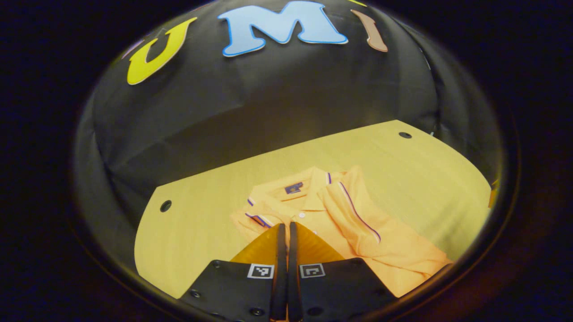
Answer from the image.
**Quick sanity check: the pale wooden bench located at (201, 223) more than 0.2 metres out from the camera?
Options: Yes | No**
Yes

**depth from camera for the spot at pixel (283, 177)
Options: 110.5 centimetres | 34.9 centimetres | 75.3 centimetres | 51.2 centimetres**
34.9 centimetres

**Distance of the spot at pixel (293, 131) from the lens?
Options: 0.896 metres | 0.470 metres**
0.470 metres

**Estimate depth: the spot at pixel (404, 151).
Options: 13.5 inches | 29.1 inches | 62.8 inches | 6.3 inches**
13.5 inches

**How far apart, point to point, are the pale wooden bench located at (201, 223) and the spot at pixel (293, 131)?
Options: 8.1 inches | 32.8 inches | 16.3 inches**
16.3 inches

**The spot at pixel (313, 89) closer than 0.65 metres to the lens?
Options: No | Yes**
Yes

